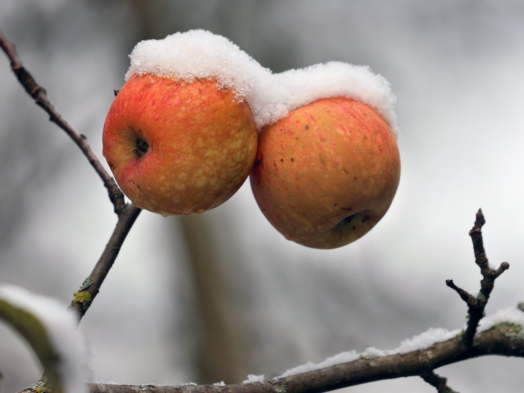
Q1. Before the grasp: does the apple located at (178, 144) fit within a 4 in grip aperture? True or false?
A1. True.

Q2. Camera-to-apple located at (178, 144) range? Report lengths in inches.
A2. Around 11 in.

